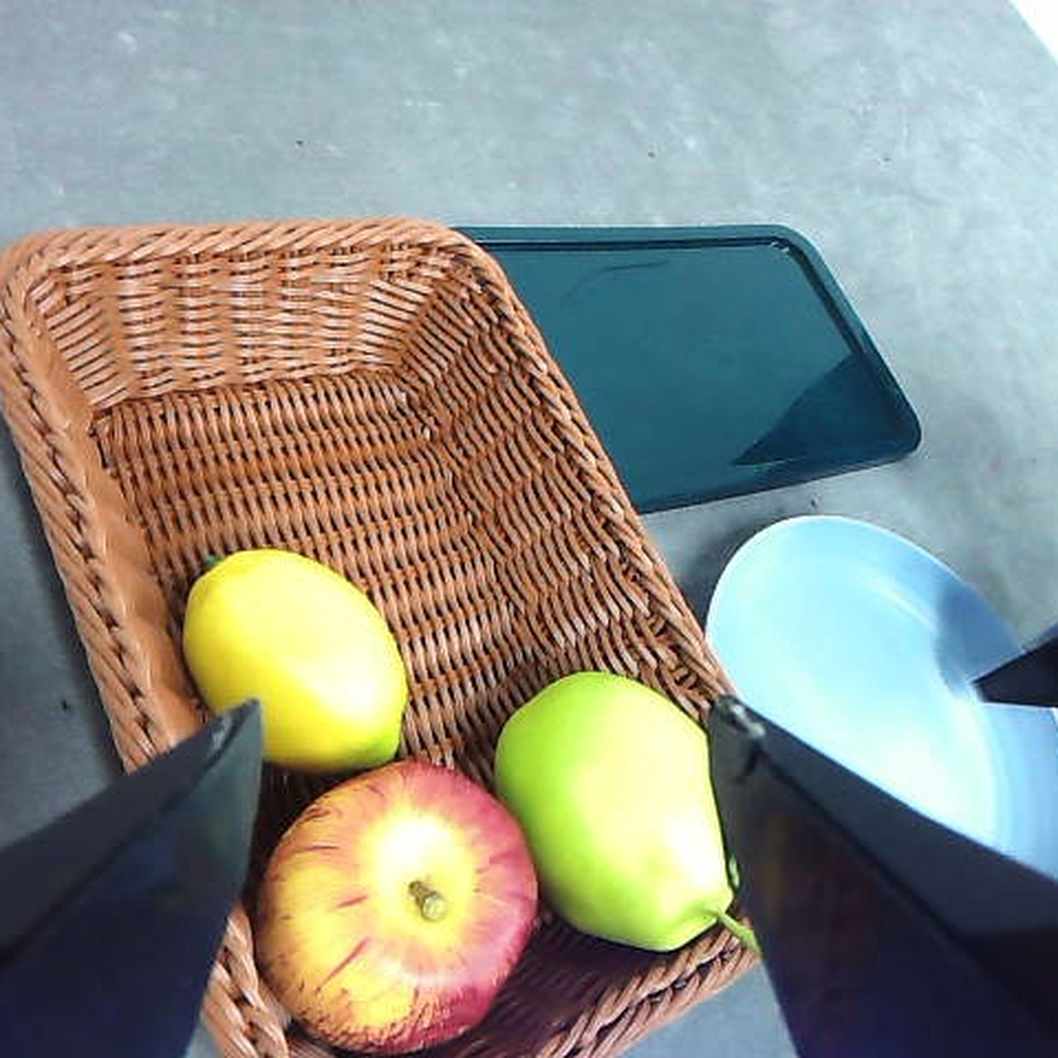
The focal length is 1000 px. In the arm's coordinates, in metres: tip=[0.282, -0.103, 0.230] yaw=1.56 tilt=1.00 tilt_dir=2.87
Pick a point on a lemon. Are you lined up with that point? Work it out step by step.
Lemon: pixel (298, 653)
Spot straight below the gripper: (209, 1028)
Gap right in the picture ≈ 0.001 m
Gap up in the picture ≈ 0.090 m
Picture right, in the arm's axes = (cos(yaw), sin(yaw)) = (cos(1.56), sin(1.56)) = (0.011, 1.000)
Picture up, in the arm's axes = (-sin(yaw), cos(yaw)) = (-1.000, 0.011)
Move = gap right × picture right + gap up × picture up = 0.001 × (0.011, 1.000) + 0.090 × (-1.000, 0.011) = (-0.090, 0.002) m
New position = tip + move = (0.282, -0.103) + (-0.090, 0.002) = (0.192, -0.101) m
Length of the move = √((-0.090)² + 0.002²) = 0.090 m
Lined up (within 0.02 m)? 0.090 ≥ 0.02, so no
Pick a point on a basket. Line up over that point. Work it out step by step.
Basket: pixel (65, 422)
Spot straight below the gripper: (209, 1028)
Gap right in the picture ≈ -0.076 m
Gap up in the picture ≈ 0.149 m
Picture right, in the arm's axes = (cos(yaw), sin(yaw)) = (cos(1.56), sin(1.56)) = (0.011, 1.000)
Picture up, in the arm's axes = (-sin(yaw), cos(yaw)) = (-1.000, 0.011)
Move = gap right × picture right + gap up × picture up = -0.076 × (0.011, 1.000) + 0.149 × (-1.000, 0.011) = (-0.150, -0.074) m
New position = tip + move = (0.282, -0.103) + (-0.150, -0.074) = (0.132, -0.177) m
Length of the move = √((-0.150)² + (-0.074)²) = 0.167 m
Lined up already (within 0.02 m)? 0.167 ≥ 0.02, so no
